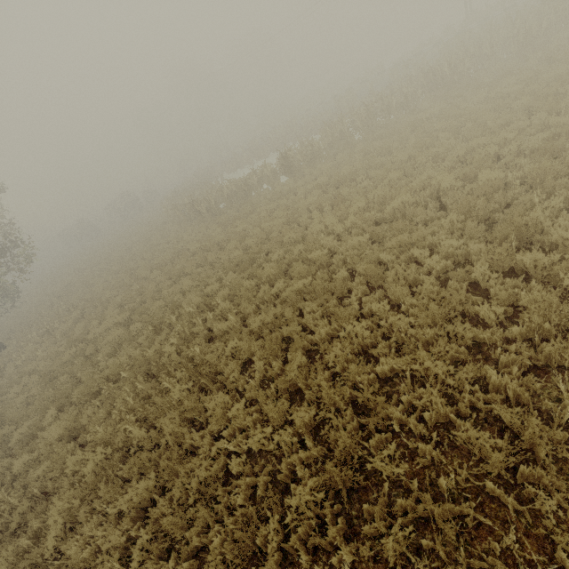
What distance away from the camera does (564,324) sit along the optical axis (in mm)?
4547

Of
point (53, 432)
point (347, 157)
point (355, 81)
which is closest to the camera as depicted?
point (53, 432)

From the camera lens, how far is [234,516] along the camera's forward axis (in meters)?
4.77

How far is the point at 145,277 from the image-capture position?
54.3ft

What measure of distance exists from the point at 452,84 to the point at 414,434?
20.7 meters

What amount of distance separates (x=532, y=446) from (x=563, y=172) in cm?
672

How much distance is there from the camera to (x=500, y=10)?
88.2 ft

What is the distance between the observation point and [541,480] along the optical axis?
3.38 metres

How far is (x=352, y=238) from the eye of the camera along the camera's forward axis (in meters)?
9.36

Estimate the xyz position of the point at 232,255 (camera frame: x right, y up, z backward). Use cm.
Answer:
(-224, 124, -1223)

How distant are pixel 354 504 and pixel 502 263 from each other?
533cm

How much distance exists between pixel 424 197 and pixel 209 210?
49.0ft

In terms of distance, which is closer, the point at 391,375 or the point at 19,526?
the point at 391,375

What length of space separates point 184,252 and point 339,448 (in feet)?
44.9

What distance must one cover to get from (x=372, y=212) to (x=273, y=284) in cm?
419

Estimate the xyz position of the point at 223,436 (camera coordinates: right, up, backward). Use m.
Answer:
(-1.24, -3.07, -5.77)

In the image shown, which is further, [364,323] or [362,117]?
[362,117]

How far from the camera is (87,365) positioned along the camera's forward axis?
10.7m

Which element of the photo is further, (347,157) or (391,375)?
(347,157)

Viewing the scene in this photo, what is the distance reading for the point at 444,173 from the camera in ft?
29.0

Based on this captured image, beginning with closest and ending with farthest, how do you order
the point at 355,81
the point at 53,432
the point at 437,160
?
the point at 53,432
the point at 437,160
the point at 355,81

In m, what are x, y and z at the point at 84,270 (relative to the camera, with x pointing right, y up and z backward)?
(-18.99, 1.31, -26.95)
